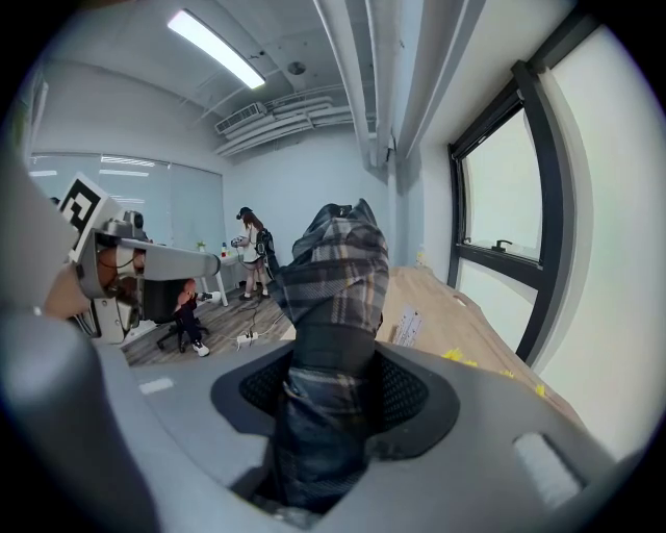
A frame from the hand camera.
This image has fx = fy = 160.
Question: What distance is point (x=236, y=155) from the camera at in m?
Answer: 2.52 m, roughly.

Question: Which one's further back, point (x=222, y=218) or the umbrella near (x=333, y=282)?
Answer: point (x=222, y=218)

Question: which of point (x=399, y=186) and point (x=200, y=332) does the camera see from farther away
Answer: That's point (x=399, y=186).

